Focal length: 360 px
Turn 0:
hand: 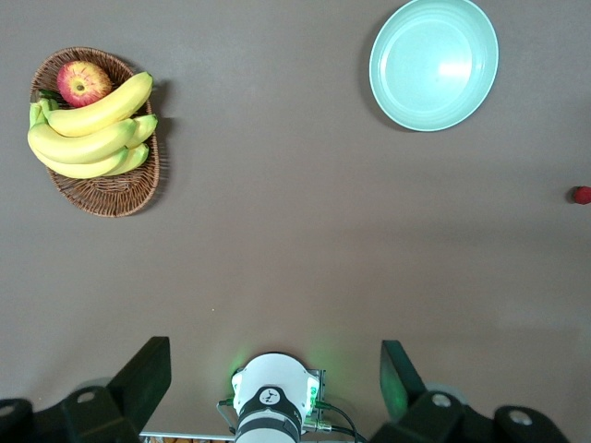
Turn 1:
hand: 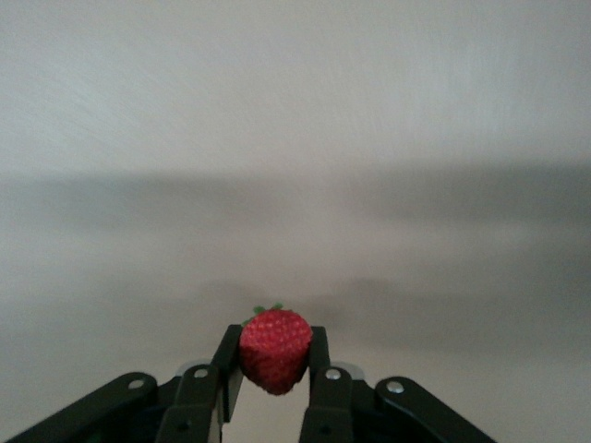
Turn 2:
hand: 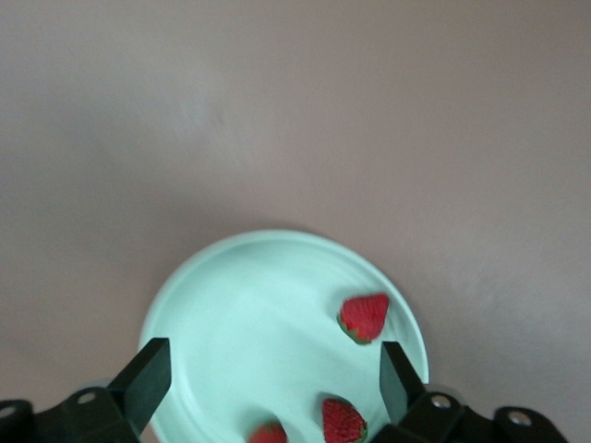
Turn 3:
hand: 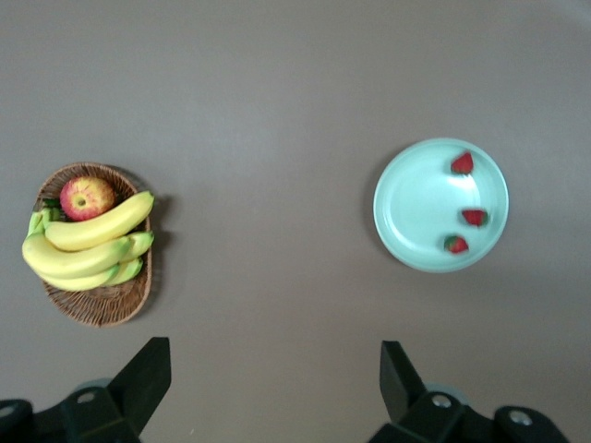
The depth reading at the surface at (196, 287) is 62.3 centimeters.
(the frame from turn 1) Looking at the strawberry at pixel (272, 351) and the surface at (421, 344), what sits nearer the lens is the strawberry at pixel (272, 351).
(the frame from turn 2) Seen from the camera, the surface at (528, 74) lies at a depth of 24.3 centimeters.
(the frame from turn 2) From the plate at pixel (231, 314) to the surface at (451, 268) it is 16.3 centimeters.
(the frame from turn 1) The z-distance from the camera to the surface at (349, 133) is 18.4 centimeters.
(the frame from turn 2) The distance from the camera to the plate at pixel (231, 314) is 26.6 centimeters.
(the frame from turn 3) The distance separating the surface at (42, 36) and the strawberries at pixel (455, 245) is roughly 74.2 centimeters.
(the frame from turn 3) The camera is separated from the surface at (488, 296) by 57.5 centimeters.
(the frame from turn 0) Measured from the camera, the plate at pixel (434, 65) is 57.4 centimeters away.
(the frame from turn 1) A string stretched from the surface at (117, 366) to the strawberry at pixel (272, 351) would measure 14.0 centimeters.
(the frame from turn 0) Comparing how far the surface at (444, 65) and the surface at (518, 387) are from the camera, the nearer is the surface at (444, 65).
